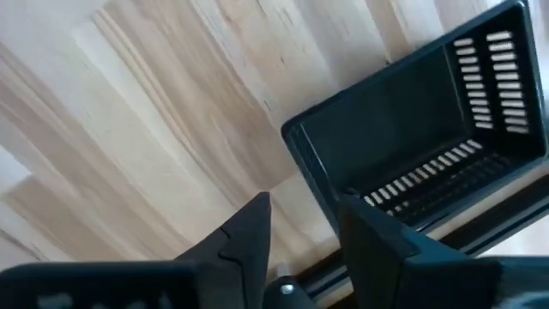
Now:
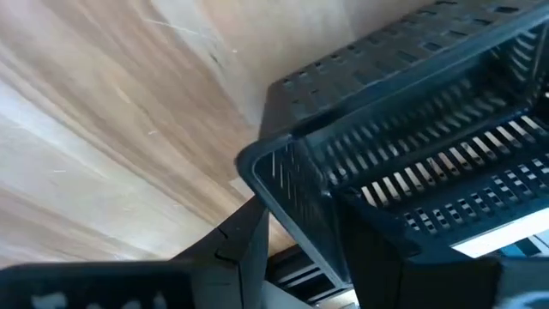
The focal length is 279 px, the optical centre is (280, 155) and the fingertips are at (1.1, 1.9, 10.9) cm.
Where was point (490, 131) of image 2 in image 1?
[448, 152]
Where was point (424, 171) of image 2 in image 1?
[407, 181]
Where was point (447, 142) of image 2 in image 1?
[420, 157]
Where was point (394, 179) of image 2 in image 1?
[386, 189]
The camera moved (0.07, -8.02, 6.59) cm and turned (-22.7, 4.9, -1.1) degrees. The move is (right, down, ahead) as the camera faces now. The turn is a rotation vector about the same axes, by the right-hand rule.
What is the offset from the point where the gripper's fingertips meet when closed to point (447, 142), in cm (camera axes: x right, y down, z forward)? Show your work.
Match in image 1: (420, 157)
Lens distortion: small
With the camera's turn undone = (420, 157) rotated by (22.7, -4.9, 1.1) degrees = (401, 46)
Disparity in y = 46 - 142 = -96 px
Pixels from centre = 46 - 155 = -109 px
Depth = (focal length × move down - pixels from centre × move ahead) / disparity = (279 × (-8.02) - (-109) × 6.59) / (-96) = (-2237.58 - (-718.31)) / (-96) = -1519.27 / (-96) = 15.8 cm
Right of the camera = (x - centre x) × depth / focal length = (447 - 280) × 15.8 / 279 = 9.5 cm
Down from the camera = (y - centre y) × depth / focal length = (142 - 155) × 15.8 / 279 = -0.7 cm
From the fingertips = (right, down, depth) - fingertips = (9.5, -0.7, 15.8) - (1.1, 1.9, 10.9) = (8.4, -2.6, 4.9) cm
Would the fingertips close on that exact spot? no
